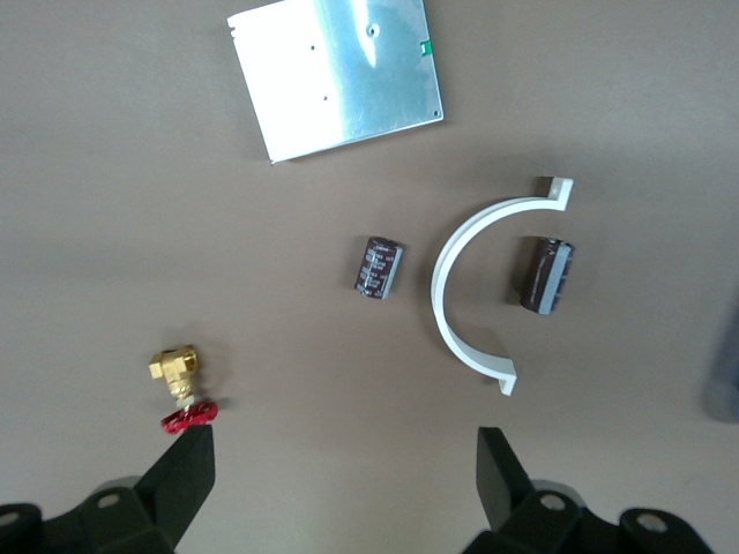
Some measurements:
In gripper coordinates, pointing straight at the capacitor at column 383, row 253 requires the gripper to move up.
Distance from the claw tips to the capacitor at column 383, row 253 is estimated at 21.8 cm.
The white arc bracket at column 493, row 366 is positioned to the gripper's right.
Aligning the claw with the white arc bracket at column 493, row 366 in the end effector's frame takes 12.0 cm to the right and 3.6 cm down.
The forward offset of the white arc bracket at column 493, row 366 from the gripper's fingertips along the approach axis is 24.3 cm.
